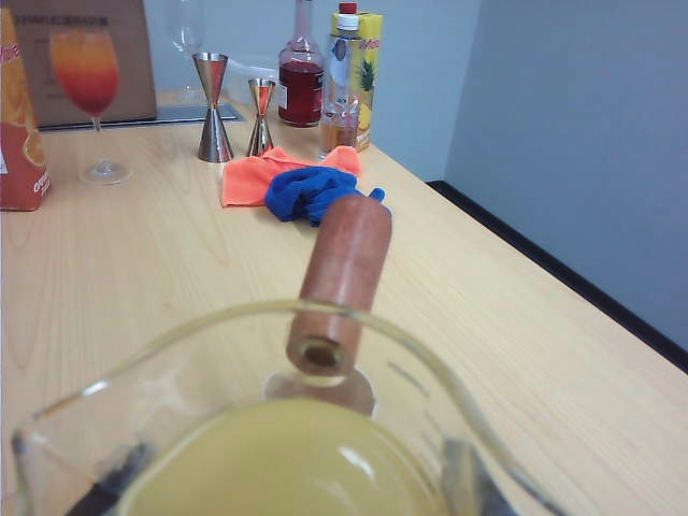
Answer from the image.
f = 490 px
<question>how far between the spot at (x=510, y=219) and the spot at (x=272, y=211)
(Unit: feet)</question>
<answer>roughly 5.9 feet</answer>
<question>Range to the spot at (x=547, y=49) (feet)?</question>
<answer>roughly 6.2 feet</answer>
<question>Which is closer to where the photo was taken from, the spot at (x=246, y=22) or the spot at (x=534, y=159)?</question>
<answer>the spot at (x=246, y=22)</answer>
<question>What depth does the camera see the spot at (x=510, y=219) at (feet)?</question>
<answer>roughly 7.5 feet</answer>
<question>Say how much deeper the spot at (x=596, y=295) sits than the spot at (x=99, y=138). (Unit: feet)</question>
<answer>roughly 3.6 feet</answer>
<question>i need the depth for the spot at (x=272, y=211)
(Unit: feet)</question>
<answer>roughly 2.2 feet</answer>
<question>Next, the distance between the spot at (x=596, y=295) and the spot at (x=547, y=49). (Unit: feet)</question>
<answer>roughly 3.2 feet</answer>
